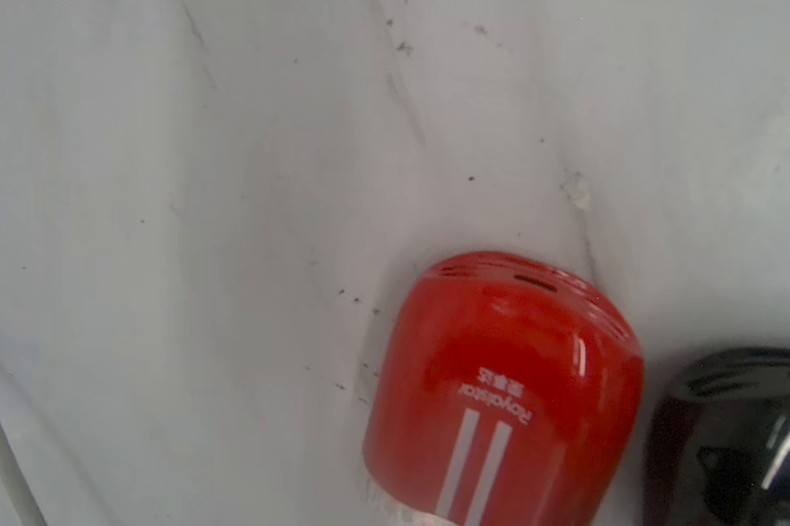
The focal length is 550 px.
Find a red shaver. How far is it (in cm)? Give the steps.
Position in the image: (506, 405)
Endpoints: (383, 365), (616, 465)
Size in the image = sqrt((616 - 383)^2 + (465 - 365)^2) = 254 px
Actual size ≈ 5.5 cm
Depth = focal length * actual size / size in the image = 550 * 5.5 / 254 = 11.9 cm
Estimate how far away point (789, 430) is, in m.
0.100
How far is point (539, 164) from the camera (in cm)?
12.7
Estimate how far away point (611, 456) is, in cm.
11.9
